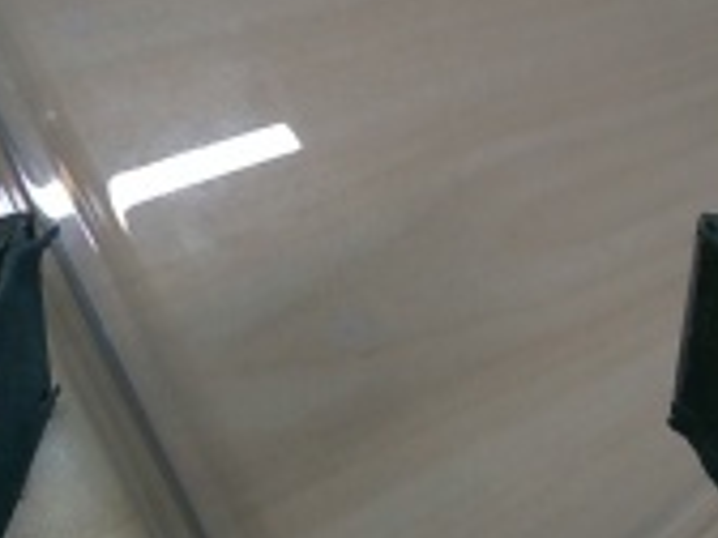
[INFO] farther target (point x=348, y=198, point x=2, y=202): point x=348, y=198
[INFO] farther target (point x=587, y=249, point x=369, y=279): point x=587, y=249
[INFO] nearest to cam (point x=711, y=356|point x=591, y=53): point x=711, y=356
[INFO] depth reading for point x=309, y=318 (cm): 12
[INFO] distance between point x=2, y=202 and point x=348, y=198 (cm): 5
